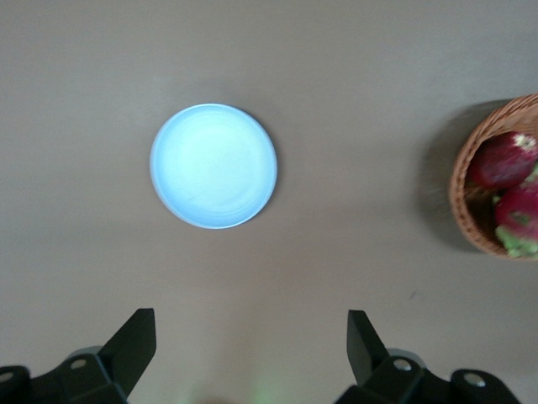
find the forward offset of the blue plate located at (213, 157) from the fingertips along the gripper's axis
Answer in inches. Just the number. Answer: 14.9
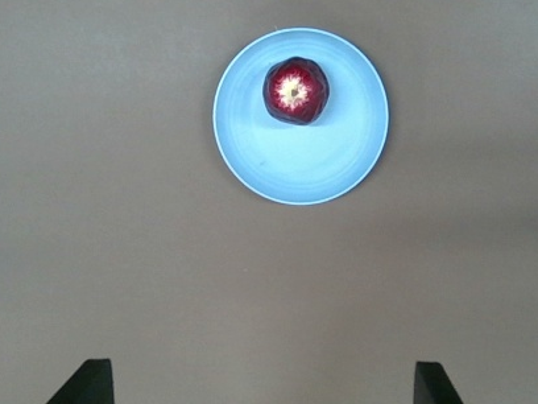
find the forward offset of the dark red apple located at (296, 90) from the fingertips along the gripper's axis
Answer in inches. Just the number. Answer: 14.3
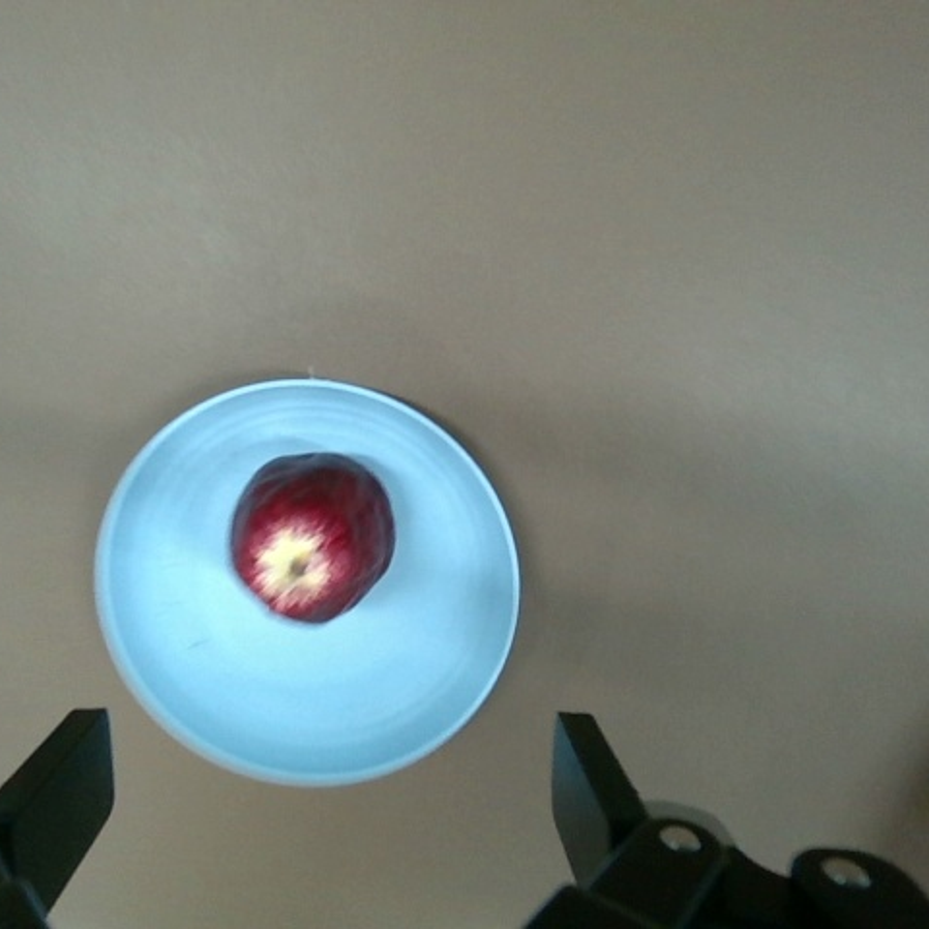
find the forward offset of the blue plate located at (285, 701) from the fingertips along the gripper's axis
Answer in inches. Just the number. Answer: 8.4
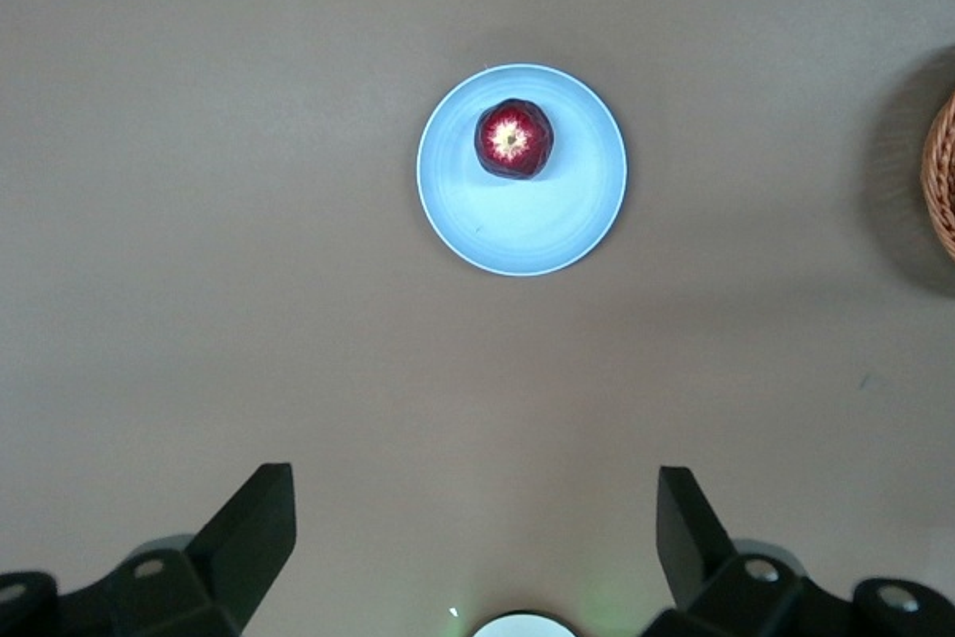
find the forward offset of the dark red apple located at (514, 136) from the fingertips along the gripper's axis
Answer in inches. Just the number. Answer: 14.5
